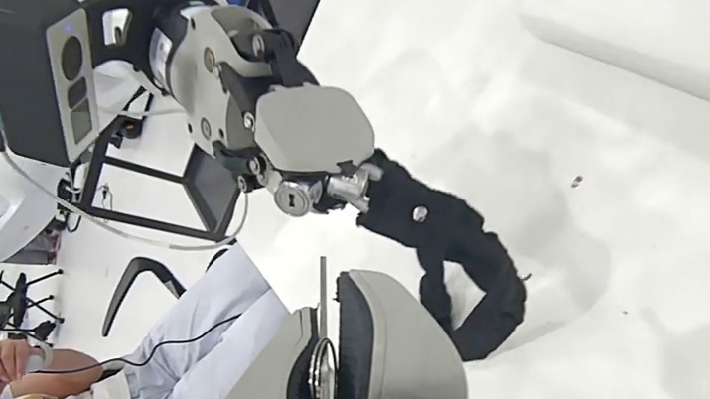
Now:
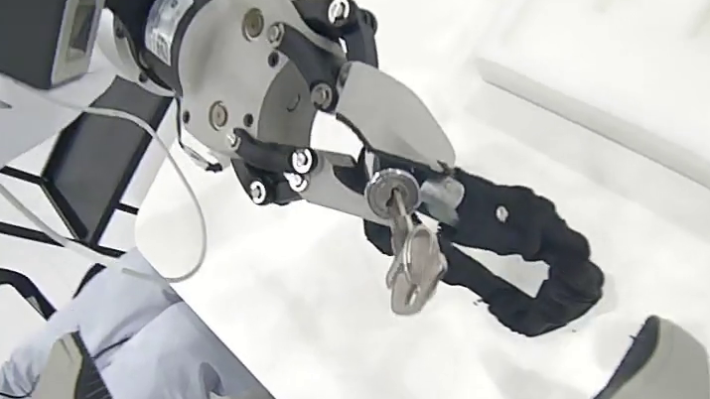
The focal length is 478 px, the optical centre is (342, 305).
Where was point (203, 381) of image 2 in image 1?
hidden
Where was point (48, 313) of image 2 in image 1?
[179, 293]
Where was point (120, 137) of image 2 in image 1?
hidden
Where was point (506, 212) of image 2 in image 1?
moved
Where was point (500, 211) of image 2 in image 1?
moved
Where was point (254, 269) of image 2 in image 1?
[324, 251]
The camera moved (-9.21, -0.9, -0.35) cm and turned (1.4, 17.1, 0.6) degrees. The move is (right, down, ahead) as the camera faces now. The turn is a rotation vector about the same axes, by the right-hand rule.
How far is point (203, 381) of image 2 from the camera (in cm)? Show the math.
In image 1: hidden, so can't triangulate
Depth by eye ≈ 73.6 cm
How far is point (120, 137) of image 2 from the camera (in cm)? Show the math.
In image 1: hidden, so can't triangulate
Depth by eye ≈ 105.5 cm
